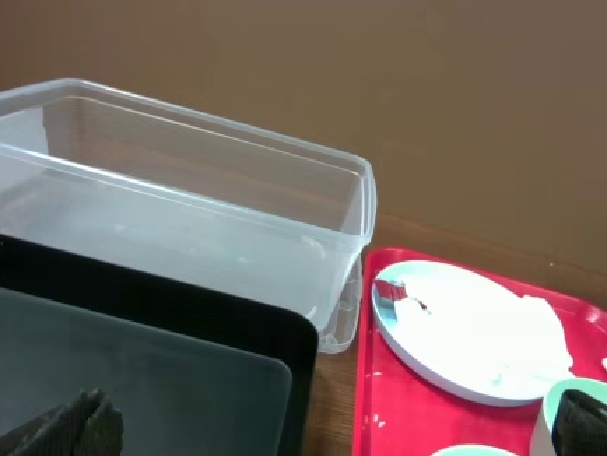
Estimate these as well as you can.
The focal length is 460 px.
### Which way should the end effector shift to line up with the black tray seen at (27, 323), left or right? Use a full sentence.
From the hand's current position, the black tray is to the left.

### How far forward is the black tray, measured from the fingertips along where the gripper points, in mm? Use a full sentence.
The remaining forward travel before the fingers are even with the black tray is 180 mm.

